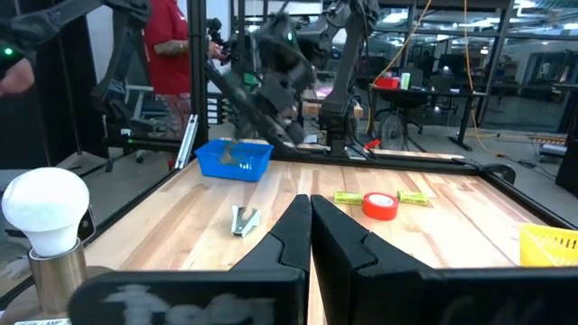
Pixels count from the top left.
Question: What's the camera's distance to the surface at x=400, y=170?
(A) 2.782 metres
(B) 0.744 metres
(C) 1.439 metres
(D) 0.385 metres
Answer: (B)

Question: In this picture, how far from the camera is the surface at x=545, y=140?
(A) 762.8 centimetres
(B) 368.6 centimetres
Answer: (B)

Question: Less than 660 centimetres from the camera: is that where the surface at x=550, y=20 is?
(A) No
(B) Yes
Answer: (B)

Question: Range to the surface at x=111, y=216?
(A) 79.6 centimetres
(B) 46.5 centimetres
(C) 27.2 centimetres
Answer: (B)

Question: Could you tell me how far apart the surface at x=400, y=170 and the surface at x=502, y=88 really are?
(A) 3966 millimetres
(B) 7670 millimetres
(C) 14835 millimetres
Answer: (A)

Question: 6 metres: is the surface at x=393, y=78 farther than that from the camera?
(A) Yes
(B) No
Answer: (B)

